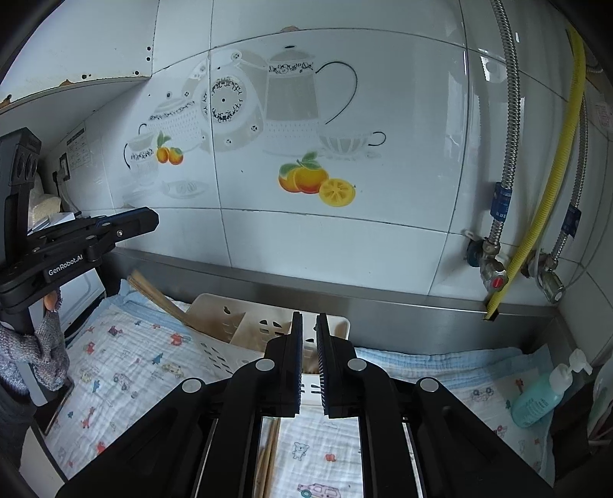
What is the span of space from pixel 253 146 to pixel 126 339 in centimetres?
45.2

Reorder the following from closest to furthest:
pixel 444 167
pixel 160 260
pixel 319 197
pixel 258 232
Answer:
pixel 444 167
pixel 319 197
pixel 258 232
pixel 160 260

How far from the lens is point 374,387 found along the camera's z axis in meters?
0.064

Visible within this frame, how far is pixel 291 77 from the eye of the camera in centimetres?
21.8

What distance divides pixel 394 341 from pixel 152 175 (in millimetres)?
510

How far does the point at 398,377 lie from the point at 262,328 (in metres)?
0.230

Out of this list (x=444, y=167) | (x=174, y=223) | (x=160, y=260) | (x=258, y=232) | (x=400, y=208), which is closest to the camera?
(x=444, y=167)

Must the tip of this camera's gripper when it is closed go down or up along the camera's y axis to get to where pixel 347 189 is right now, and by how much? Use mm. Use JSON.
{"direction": "up", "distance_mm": 124}

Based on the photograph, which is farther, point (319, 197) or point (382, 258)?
point (382, 258)

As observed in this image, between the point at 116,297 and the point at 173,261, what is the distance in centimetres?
25.7

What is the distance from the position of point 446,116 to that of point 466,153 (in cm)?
5.0

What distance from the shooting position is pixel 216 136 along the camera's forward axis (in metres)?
0.279

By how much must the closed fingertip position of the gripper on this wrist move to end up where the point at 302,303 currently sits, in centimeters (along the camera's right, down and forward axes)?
(-0.7, 3.1, 23.6)

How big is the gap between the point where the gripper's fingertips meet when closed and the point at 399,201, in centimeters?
21.3

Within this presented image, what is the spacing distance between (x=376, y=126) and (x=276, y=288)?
0.888 ft

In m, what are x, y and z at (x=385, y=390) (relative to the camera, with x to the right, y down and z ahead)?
(0.024, 0.040, 0.061)

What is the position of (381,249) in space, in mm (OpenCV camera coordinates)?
(103, -15, 312)

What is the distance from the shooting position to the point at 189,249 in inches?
15.96

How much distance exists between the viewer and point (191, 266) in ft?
1.325

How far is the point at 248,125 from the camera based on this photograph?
0.262 m

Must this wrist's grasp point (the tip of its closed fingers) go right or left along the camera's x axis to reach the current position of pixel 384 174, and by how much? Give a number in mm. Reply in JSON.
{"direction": "right", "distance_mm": 92}

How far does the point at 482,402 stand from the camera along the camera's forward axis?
9.94 inches

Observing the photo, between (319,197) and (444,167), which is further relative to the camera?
(319,197)

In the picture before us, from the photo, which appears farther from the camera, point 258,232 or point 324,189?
point 258,232

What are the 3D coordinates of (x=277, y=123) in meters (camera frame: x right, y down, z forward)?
(-0.035, -0.169, 0.254)

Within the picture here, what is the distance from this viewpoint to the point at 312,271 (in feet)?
1.185

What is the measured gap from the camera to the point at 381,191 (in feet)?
0.888
